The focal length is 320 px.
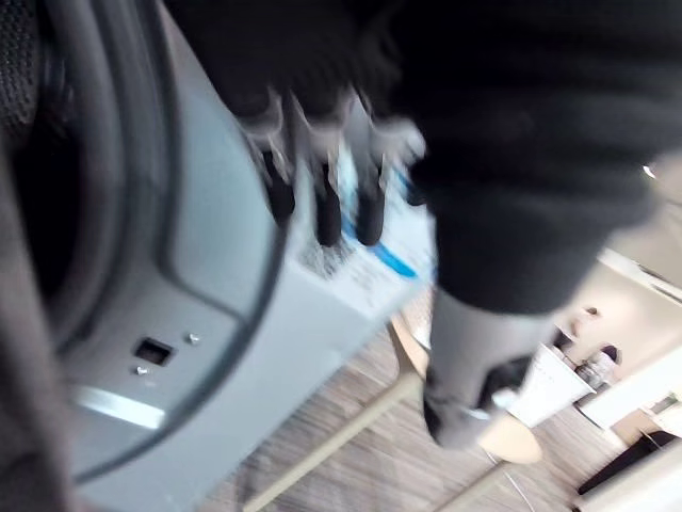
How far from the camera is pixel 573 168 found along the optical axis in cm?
4.4

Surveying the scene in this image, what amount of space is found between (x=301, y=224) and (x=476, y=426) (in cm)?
12.0

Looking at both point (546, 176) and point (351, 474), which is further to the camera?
point (351, 474)

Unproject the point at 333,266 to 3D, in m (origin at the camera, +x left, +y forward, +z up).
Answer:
(0.009, 0.173, 0.000)

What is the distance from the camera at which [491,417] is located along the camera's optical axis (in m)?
0.07

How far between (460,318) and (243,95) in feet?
0.21

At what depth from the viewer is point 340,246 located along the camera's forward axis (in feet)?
0.56

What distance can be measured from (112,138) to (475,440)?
0.610 feet

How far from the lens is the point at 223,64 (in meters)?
0.06

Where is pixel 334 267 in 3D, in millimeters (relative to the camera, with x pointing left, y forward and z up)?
(8, 168, 0)

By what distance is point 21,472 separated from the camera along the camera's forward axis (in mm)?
95

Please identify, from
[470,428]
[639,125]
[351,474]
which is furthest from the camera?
[351,474]

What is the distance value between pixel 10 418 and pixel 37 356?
0.02 meters

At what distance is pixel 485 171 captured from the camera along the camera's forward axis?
0.05 meters

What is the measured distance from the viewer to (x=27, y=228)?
11.9 cm

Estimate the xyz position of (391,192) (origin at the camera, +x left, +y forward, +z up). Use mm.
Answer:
(-18, 136, 31)

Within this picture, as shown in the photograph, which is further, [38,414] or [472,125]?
[38,414]

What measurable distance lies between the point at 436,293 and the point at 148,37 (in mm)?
153

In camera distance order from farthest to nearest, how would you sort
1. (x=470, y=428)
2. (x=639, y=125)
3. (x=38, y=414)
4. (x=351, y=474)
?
(x=351, y=474) → (x=38, y=414) → (x=470, y=428) → (x=639, y=125)

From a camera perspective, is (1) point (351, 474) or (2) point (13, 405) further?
(1) point (351, 474)

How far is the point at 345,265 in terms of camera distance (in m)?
0.18

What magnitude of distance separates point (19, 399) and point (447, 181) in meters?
0.13

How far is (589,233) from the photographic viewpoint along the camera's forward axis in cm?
4.8
